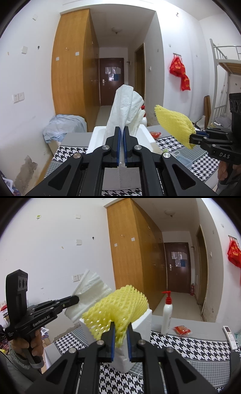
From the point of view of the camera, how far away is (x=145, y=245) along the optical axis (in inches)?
56.33

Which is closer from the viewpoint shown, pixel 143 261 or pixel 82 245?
pixel 82 245

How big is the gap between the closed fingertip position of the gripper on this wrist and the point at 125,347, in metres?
0.095

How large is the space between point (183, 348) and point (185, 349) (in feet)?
0.034

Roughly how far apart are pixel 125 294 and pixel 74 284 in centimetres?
118.7

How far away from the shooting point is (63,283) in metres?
1.005

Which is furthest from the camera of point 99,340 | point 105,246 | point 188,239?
point 188,239

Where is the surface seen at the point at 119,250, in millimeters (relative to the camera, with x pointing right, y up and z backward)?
(-29, 898, -1487)

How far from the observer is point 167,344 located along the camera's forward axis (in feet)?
1.052

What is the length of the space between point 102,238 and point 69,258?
0.745m

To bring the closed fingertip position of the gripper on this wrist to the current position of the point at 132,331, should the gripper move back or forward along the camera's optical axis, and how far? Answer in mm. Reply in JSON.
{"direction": "back", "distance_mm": 31}

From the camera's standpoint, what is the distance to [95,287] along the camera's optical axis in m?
0.189

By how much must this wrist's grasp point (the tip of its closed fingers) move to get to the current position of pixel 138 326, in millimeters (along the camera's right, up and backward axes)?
(45, -30, -96)

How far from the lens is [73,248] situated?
100.2 centimetres

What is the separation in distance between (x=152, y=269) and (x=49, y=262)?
1822 mm

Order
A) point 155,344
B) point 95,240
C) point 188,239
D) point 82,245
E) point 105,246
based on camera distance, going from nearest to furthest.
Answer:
point 155,344, point 82,245, point 95,240, point 105,246, point 188,239

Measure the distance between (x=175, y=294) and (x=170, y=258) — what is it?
4.815 ft

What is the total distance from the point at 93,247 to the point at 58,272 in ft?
2.257

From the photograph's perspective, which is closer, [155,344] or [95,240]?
[155,344]

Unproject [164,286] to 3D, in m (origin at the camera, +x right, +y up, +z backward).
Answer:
(1.532, 0.484, -2.984)

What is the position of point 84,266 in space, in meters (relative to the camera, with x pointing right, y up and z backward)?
(-0.532, 0.503, -1.205)

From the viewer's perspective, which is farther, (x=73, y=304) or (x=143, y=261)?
(x=143, y=261)

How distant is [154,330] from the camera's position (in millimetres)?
424

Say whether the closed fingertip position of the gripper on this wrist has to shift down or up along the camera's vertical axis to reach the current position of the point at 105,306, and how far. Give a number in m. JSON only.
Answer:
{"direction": "up", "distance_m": 0.028}

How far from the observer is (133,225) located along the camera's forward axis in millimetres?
1142

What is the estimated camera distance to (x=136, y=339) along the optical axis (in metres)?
0.085

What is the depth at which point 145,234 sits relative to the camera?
1422 millimetres
